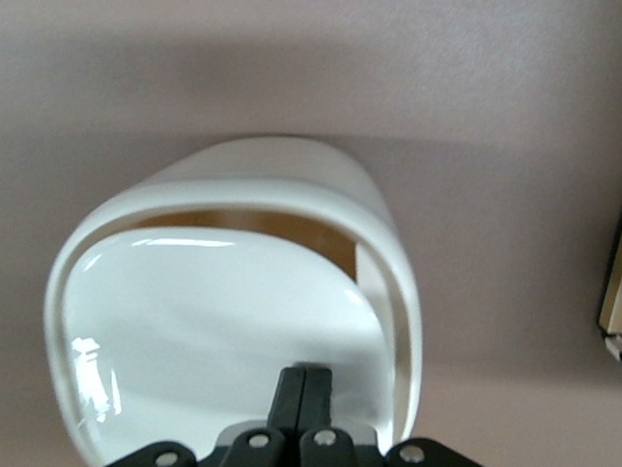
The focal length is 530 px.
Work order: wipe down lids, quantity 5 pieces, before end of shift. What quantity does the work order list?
5 pieces
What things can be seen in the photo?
White rounded container with a glossy lid, black gripper, part of a tan object with a dark edge
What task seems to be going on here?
Reaching for or pushing a lid
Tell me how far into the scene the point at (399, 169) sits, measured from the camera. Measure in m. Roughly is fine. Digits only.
0.30
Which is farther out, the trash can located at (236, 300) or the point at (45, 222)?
point at (45, 222)
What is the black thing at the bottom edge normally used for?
It is a gripper, used for grasping and moving objects.
